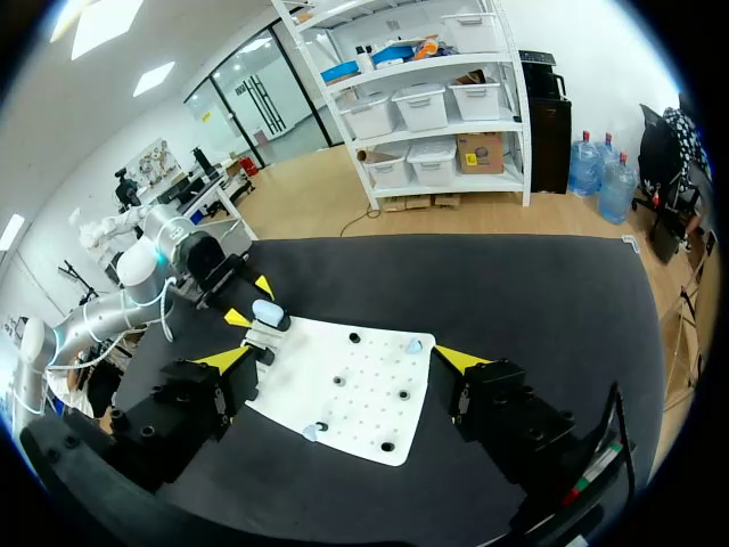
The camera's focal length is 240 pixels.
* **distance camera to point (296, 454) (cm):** 22.1
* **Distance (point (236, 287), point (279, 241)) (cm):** 15.2
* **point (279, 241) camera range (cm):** 55.9
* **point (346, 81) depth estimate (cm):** 109.7
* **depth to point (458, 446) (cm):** 17.3
